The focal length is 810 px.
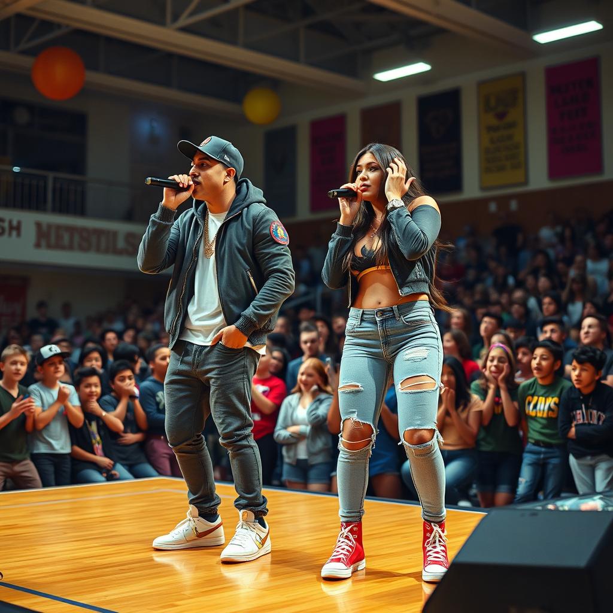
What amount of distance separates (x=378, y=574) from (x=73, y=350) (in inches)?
338

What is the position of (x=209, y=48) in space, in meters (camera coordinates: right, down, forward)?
(-1.37, -3.64, 11.45)

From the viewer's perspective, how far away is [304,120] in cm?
1475

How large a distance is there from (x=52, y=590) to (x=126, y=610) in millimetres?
366

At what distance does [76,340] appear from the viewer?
1302 cm

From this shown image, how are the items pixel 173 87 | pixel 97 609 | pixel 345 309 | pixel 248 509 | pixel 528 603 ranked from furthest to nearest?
pixel 173 87, pixel 345 309, pixel 248 509, pixel 97 609, pixel 528 603

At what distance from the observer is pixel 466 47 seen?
12438 mm

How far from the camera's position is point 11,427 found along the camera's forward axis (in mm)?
4926

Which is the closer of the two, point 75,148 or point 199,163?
point 199,163

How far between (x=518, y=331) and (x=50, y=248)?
8.57 m

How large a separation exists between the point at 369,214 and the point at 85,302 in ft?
43.7

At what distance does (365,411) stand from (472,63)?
10.8 meters

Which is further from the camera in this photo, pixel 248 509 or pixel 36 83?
pixel 36 83

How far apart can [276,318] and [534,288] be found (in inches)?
262

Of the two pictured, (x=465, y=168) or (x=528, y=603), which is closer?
(x=528, y=603)

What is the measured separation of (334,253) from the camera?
2777 millimetres

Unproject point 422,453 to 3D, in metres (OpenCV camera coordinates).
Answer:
(0.37, 0.47, 2.59)

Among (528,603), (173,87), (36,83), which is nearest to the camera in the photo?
(528,603)

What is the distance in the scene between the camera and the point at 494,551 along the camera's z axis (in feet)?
5.32

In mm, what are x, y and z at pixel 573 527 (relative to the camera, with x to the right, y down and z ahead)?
(535, 442, 1623)

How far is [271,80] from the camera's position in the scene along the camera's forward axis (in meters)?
15.1

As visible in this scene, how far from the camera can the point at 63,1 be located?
31.9ft

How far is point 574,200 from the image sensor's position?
37.7 feet
